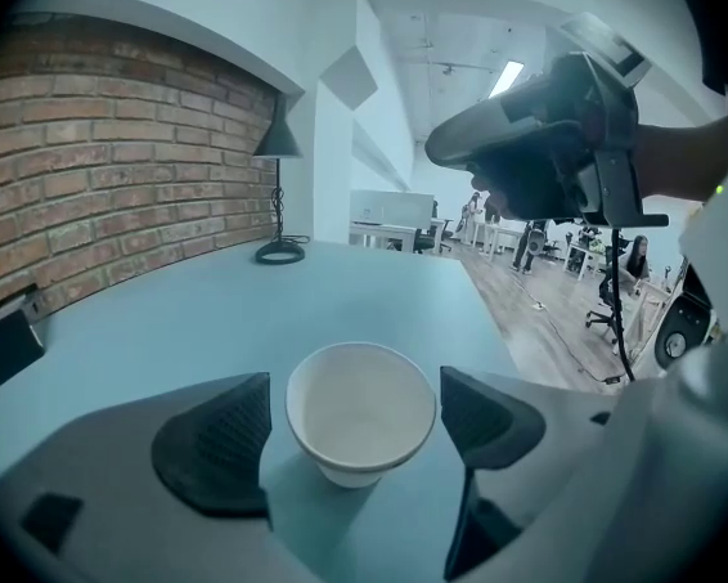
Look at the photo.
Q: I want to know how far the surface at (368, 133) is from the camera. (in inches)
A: 49.4 inches from the camera.
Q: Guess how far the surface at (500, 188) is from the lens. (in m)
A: Depth: 0.127 meters.
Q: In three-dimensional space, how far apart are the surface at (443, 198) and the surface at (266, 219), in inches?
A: About 195.6 inches.
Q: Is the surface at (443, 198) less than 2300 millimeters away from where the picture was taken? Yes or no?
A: No.
